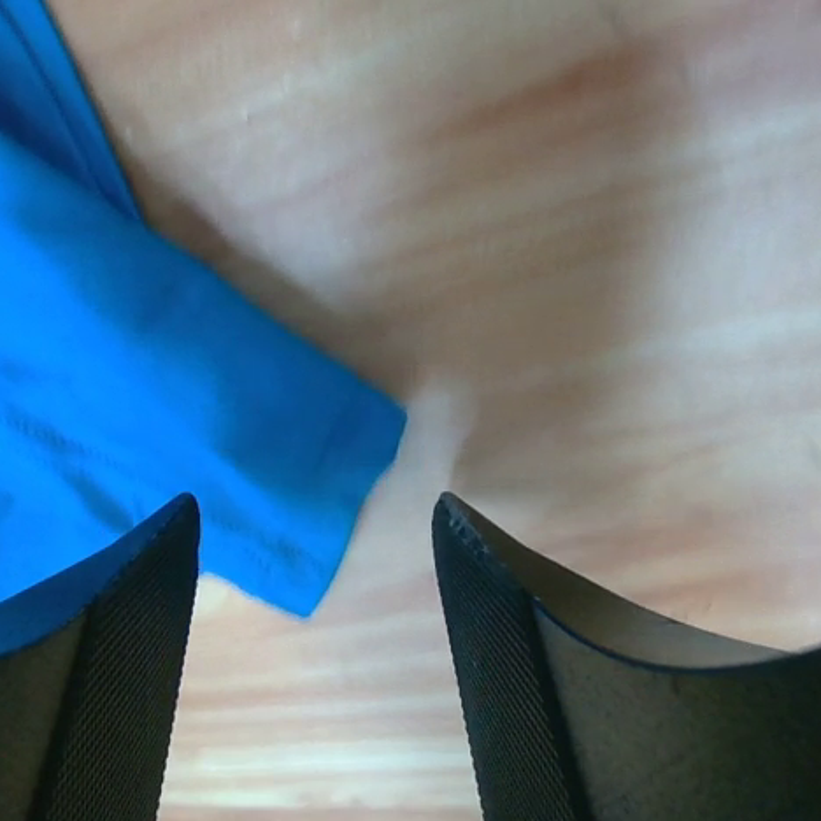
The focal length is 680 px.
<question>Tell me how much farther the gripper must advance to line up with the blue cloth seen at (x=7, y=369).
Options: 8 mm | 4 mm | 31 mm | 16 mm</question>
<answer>31 mm</answer>
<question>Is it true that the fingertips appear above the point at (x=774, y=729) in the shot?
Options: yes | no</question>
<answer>yes</answer>
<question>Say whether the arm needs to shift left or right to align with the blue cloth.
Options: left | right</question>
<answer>left</answer>
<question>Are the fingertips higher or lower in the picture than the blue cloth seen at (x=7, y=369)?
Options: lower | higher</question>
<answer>lower</answer>
